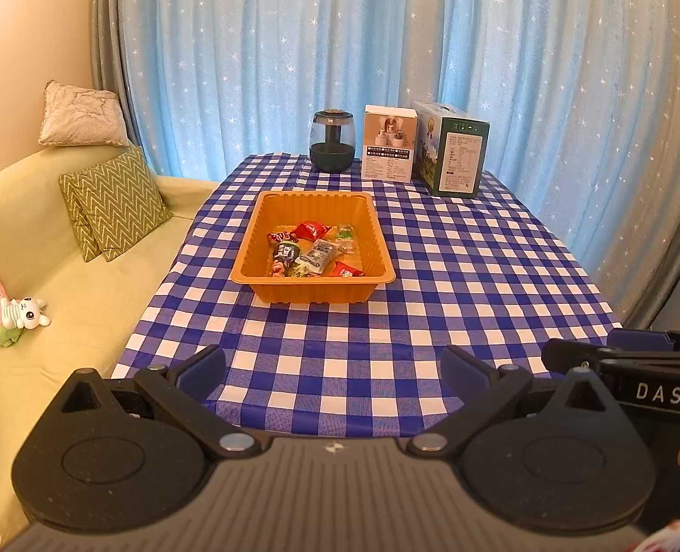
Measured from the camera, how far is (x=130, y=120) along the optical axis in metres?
1.196

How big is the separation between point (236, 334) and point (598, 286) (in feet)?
5.053

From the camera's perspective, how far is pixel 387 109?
773 millimetres

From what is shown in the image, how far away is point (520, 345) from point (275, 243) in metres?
0.444

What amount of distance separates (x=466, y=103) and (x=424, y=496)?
1.119 meters

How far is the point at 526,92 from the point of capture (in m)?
0.842

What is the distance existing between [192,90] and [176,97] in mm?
91

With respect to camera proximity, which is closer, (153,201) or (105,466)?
(105,466)

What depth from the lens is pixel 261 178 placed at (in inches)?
32.87

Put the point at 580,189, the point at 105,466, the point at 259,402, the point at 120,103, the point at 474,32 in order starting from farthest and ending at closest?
the point at 120,103
the point at 580,189
the point at 474,32
the point at 259,402
the point at 105,466

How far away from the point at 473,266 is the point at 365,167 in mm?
422

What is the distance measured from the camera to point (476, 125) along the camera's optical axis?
676mm

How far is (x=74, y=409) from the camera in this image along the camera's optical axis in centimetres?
6.3

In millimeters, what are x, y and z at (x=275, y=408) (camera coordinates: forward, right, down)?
(344, -71, 148)

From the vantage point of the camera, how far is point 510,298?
50.7cm

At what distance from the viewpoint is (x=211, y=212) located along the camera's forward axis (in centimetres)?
68.0

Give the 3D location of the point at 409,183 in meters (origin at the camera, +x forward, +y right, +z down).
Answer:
(0.853, 0.187, -0.247)

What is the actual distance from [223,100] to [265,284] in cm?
105.0

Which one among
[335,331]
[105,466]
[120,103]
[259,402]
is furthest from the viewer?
[120,103]

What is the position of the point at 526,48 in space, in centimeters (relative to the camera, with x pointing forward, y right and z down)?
(74.1, 59.9, -72.2)

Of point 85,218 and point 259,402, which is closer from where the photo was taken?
point 259,402

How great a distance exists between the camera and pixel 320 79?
0.994 m

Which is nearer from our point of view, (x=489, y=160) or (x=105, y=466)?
(x=105, y=466)
